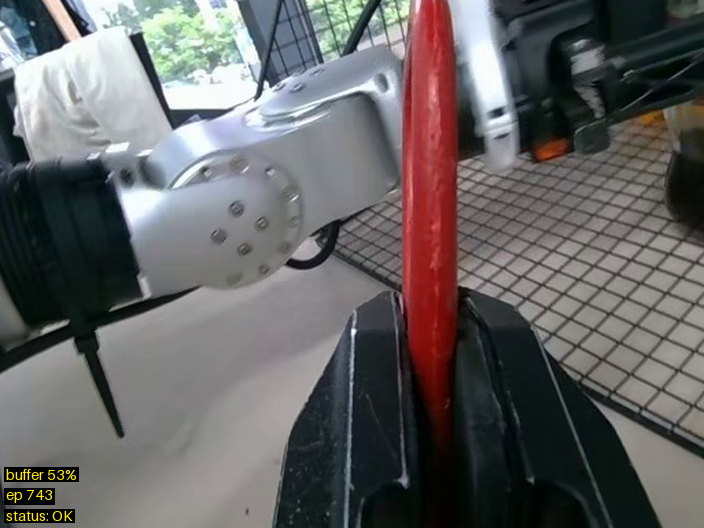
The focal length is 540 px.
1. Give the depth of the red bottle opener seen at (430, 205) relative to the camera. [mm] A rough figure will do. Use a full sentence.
As far as I can tell, the red bottle opener seen at (430, 205) is 67 mm from the camera.
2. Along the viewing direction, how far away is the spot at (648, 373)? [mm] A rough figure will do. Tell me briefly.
The spot at (648, 373) is at a depth of 205 mm.
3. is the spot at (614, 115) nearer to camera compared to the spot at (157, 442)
yes
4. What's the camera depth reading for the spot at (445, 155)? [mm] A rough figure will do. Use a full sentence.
The spot at (445, 155) appears at a camera distance of 69 mm.
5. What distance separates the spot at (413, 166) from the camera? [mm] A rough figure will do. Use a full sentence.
Relative to the camera, the spot at (413, 166) sits at a depth of 70 mm.
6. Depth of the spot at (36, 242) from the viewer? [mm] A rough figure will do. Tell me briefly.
The depth at the spot at (36, 242) is 179 mm.
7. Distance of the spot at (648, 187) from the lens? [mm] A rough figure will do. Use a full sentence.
The spot at (648, 187) appears at a camera distance of 291 mm.
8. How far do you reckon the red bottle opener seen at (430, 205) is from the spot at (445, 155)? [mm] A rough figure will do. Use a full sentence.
The Euclidean distance from the red bottle opener seen at (430, 205) to the spot at (445, 155) measures 7 mm.
